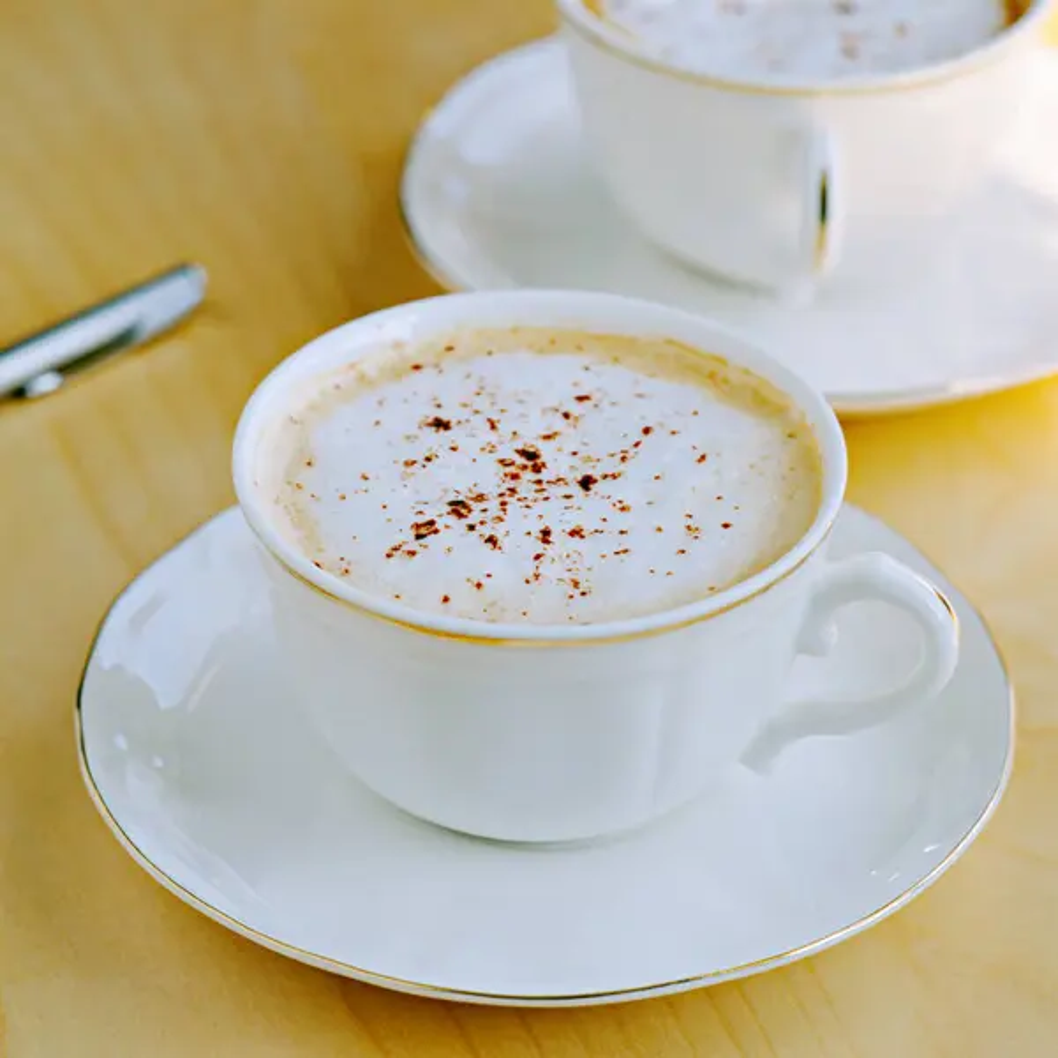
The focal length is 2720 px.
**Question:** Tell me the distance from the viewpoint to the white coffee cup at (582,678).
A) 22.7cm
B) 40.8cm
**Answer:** B

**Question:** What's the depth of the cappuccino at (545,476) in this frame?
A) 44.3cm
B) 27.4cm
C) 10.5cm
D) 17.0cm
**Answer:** A

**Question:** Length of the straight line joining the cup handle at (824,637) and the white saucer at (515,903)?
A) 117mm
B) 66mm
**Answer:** B

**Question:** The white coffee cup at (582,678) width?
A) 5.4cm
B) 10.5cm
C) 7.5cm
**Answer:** B

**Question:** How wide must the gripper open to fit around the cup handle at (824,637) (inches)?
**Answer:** 0.9in

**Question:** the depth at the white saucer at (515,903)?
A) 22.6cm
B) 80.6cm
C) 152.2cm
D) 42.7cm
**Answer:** D

